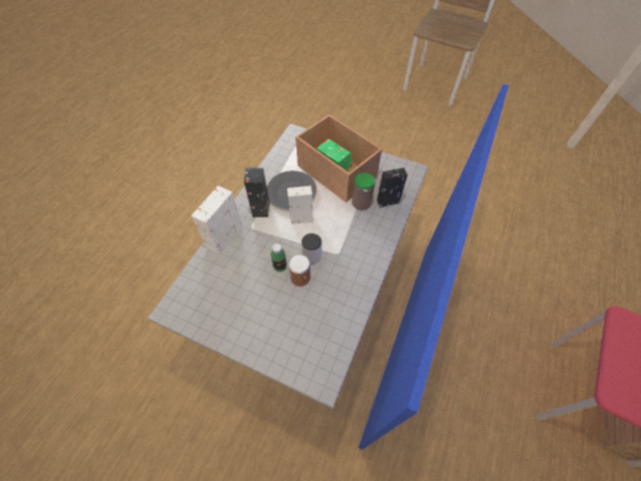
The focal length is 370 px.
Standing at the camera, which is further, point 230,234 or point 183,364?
point 183,364

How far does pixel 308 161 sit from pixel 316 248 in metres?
0.45

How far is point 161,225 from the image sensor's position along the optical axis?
226.7 cm

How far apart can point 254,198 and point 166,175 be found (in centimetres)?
135.0

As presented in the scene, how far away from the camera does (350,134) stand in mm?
1581

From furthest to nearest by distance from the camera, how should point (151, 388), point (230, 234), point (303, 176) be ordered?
1. point (151, 388)
2. point (303, 176)
3. point (230, 234)

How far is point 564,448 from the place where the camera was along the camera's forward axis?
64.23 inches

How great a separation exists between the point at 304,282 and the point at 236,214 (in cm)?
37.3

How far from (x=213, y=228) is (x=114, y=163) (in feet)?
5.52

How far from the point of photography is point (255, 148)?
2.63 m

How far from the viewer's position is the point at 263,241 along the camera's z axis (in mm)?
1462

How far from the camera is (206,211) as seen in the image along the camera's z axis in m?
1.27

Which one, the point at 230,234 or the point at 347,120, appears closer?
the point at 230,234

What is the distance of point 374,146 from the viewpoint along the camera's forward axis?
4.972 feet

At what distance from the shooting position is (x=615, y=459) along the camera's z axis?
5.281ft

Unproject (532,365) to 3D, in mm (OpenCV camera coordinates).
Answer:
(1041, 613, 1825)

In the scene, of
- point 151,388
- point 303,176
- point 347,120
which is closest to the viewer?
point 303,176

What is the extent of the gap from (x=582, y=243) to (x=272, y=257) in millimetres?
1950

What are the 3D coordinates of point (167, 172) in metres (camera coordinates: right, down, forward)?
(-1.030, -0.456, 2.503)

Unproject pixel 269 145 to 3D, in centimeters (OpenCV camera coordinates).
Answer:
(-36.1, -67.5, 264.7)

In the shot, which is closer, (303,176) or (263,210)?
(263,210)

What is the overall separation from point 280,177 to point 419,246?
1.00m

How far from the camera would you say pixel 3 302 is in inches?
78.50
